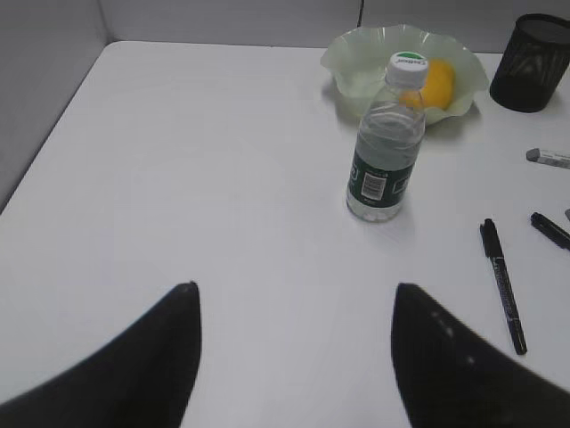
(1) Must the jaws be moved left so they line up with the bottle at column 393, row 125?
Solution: No
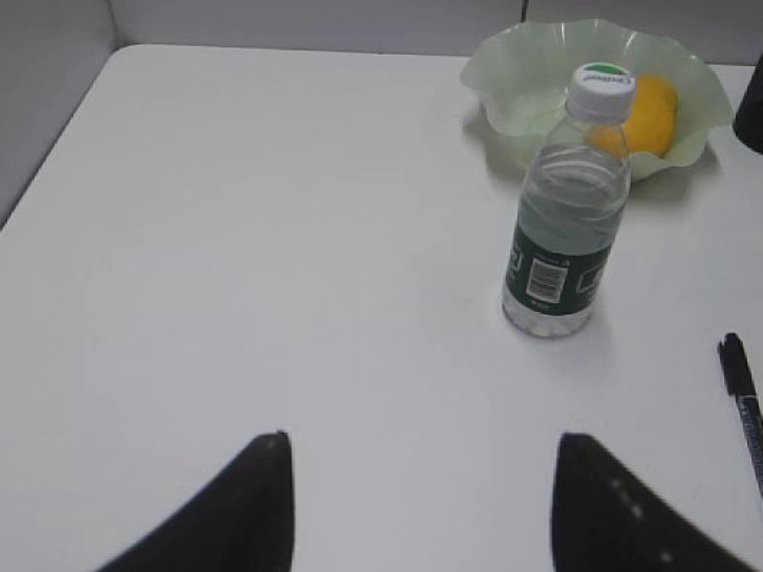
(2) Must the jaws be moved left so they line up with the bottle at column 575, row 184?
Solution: No
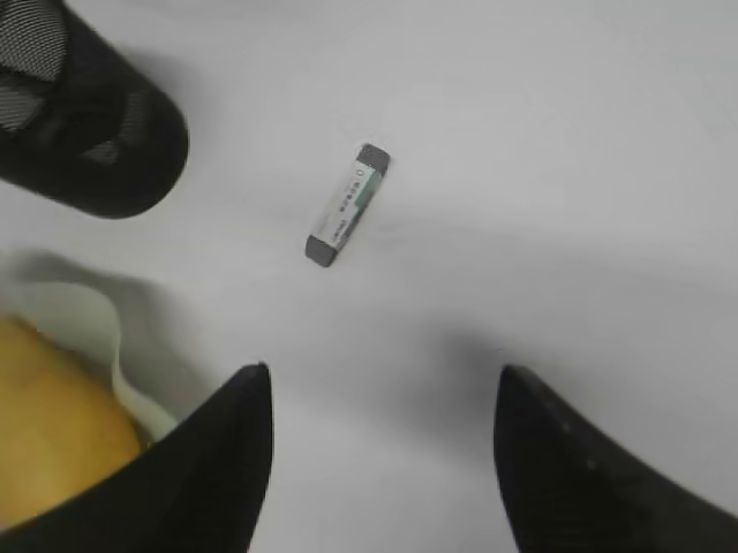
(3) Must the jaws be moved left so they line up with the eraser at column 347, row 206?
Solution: Yes
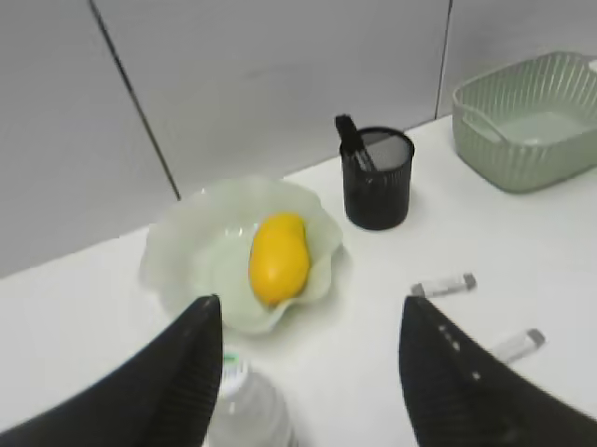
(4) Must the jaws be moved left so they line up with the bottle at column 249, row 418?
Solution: Yes
